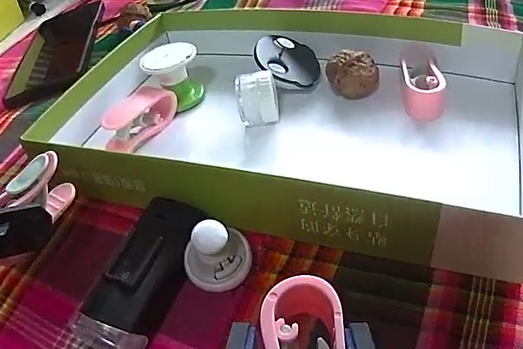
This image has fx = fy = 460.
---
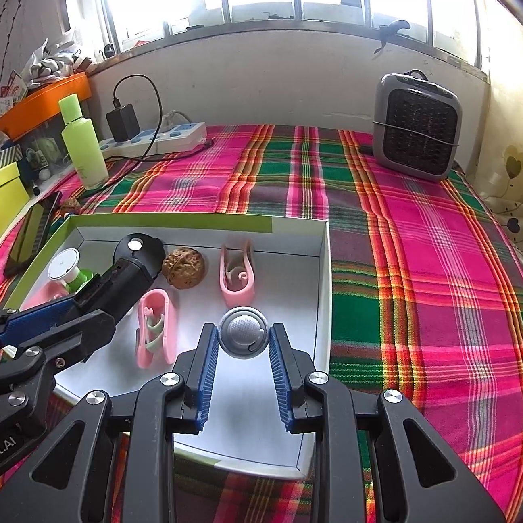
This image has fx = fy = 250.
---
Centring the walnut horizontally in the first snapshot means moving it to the left.
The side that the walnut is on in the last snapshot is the left.
